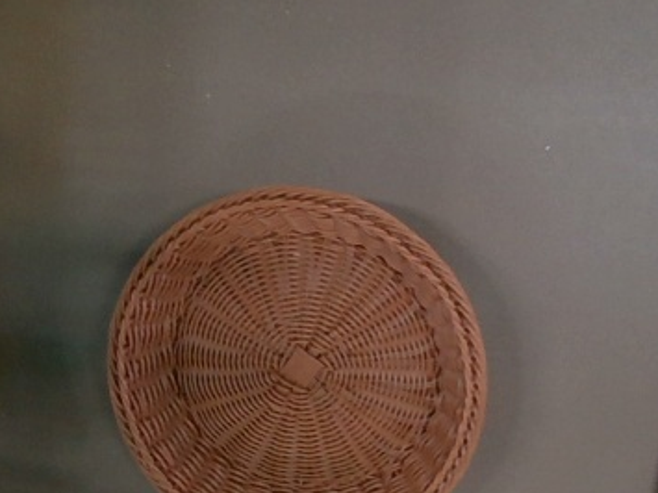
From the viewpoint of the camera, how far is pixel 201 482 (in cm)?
59.0

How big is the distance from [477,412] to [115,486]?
33.6 cm

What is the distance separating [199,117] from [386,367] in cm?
24.7

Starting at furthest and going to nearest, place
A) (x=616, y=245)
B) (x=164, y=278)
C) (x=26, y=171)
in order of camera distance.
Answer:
(x=26, y=171) → (x=164, y=278) → (x=616, y=245)

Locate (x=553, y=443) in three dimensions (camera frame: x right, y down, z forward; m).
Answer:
(0.185, 0.163, 0.566)

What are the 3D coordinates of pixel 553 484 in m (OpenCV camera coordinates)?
(0.187, 0.199, 0.570)

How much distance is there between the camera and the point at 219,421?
0.605 m

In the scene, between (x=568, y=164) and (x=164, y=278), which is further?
(x=164, y=278)

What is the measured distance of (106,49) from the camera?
23.46 inches

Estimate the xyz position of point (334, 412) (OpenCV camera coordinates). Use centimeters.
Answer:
(0.5, 13.6, 58.3)

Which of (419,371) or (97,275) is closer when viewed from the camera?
(419,371)

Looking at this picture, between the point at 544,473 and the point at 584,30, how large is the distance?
13.80 inches

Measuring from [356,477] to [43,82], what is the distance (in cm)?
40.7

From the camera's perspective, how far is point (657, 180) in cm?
52.8

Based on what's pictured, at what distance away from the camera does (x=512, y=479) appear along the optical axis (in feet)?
1.888

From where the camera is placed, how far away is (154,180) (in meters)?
0.601

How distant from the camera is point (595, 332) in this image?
55.0 centimetres

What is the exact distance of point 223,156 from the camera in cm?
58.8

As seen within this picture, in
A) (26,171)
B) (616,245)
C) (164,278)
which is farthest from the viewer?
(26,171)

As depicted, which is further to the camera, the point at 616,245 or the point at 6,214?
the point at 6,214

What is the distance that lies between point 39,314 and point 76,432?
10.9cm

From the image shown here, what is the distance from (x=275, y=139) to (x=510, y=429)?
0.300m

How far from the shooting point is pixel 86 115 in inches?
23.82
